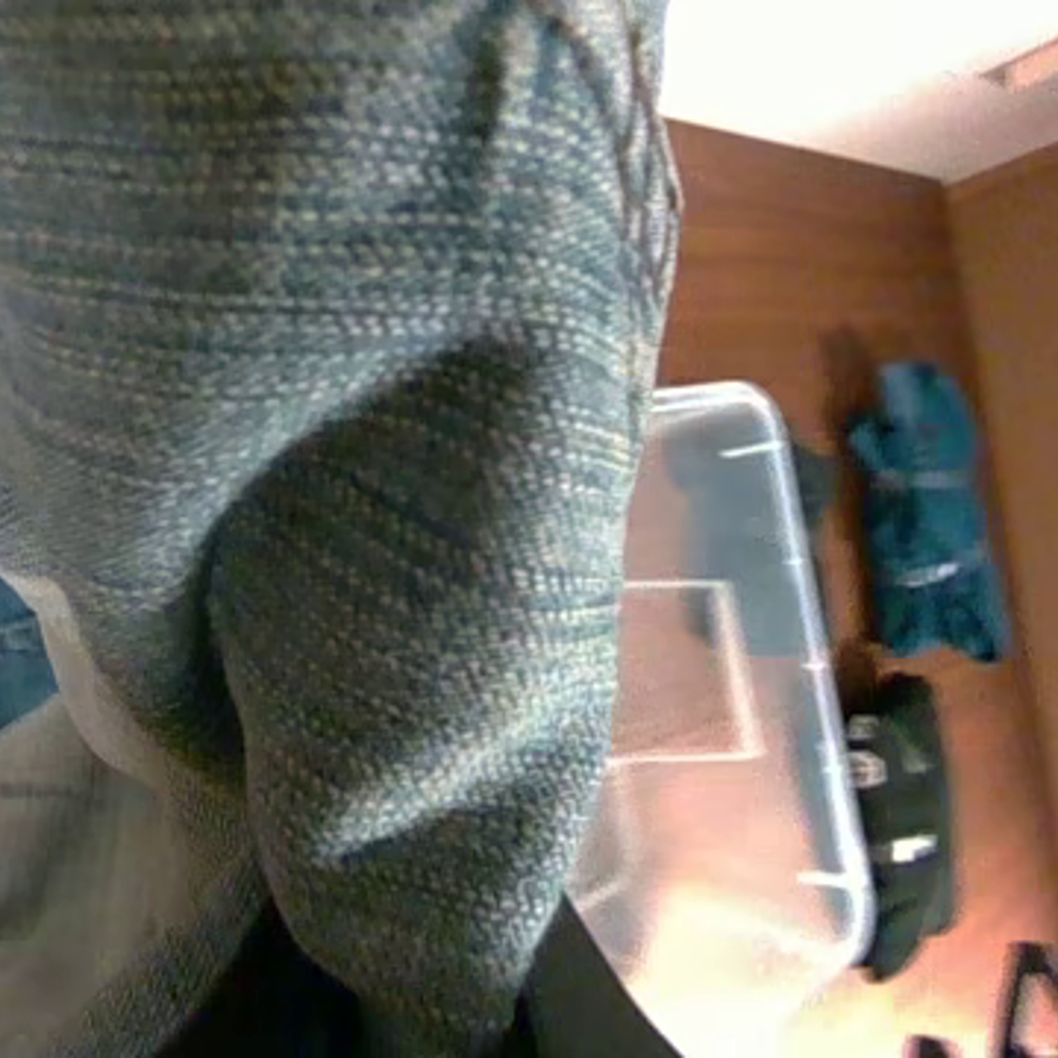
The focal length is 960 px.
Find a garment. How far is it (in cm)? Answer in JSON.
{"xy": [915, 439], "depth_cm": 71.4}
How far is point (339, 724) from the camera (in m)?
0.073
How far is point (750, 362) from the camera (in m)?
0.687
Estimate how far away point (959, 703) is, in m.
0.812
